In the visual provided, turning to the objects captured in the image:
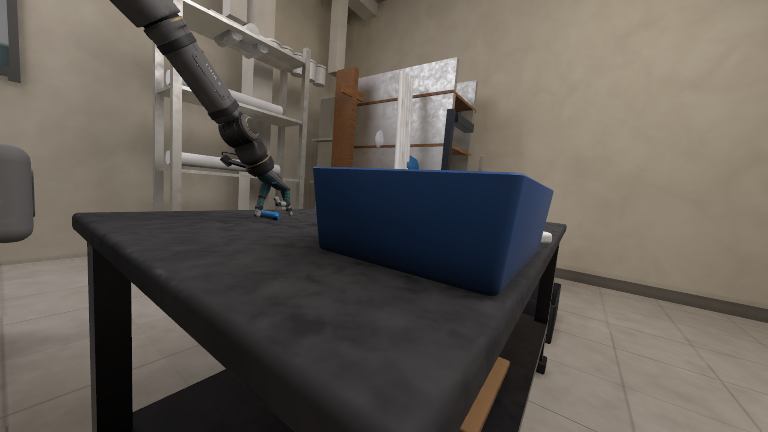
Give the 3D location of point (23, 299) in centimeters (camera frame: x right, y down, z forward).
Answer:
(-229.8, 53.2, 175.2)

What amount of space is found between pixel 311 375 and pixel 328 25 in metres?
5.65

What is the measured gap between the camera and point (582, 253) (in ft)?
10.26

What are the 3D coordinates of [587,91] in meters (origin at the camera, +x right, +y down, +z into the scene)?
(2.260, -1.383, 3.052)

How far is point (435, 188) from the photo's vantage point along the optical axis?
306mm

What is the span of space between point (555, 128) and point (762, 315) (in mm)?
2433

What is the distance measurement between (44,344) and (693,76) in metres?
5.12

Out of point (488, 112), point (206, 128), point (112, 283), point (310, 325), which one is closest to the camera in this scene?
point (310, 325)

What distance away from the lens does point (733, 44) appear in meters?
2.44

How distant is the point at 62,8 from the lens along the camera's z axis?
2.37 m

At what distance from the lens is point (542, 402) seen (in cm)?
122.0

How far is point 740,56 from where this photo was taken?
7.947 ft

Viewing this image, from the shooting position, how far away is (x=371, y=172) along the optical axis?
35.5 cm

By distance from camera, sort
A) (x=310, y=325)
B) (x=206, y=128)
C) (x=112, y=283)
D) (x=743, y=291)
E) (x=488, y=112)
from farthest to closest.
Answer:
1. (x=488, y=112)
2. (x=206, y=128)
3. (x=743, y=291)
4. (x=112, y=283)
5. (x=310, y=325)

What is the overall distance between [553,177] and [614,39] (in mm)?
1514

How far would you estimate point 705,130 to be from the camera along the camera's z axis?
2556mm

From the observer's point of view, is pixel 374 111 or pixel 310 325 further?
pixel 374 111

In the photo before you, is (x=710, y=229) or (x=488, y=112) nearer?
(x=710, y=229)

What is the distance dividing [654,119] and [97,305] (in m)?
4.13

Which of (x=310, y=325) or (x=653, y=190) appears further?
(x=653, y=190)

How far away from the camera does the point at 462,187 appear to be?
0.29 m

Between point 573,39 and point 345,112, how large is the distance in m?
2.73

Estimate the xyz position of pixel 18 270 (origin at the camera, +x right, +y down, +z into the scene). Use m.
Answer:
(-2.929, 0.437, 2.203)
